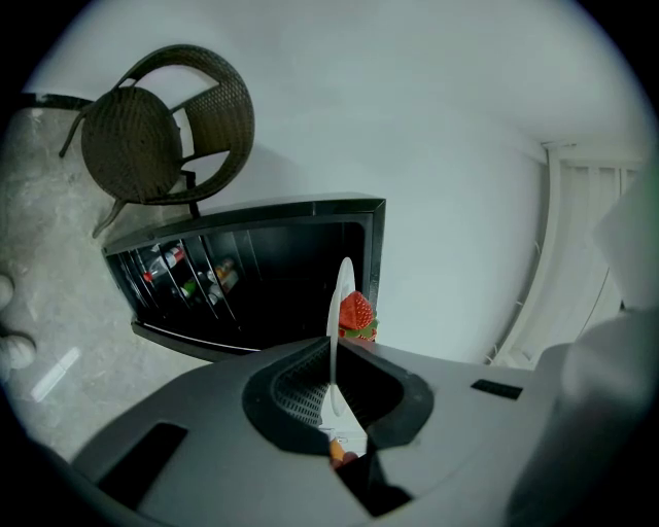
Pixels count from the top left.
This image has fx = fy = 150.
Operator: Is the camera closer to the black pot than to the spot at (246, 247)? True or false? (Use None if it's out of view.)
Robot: None
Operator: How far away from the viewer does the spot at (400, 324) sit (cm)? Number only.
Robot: 102.3
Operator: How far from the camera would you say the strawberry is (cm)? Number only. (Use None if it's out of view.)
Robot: 12.7
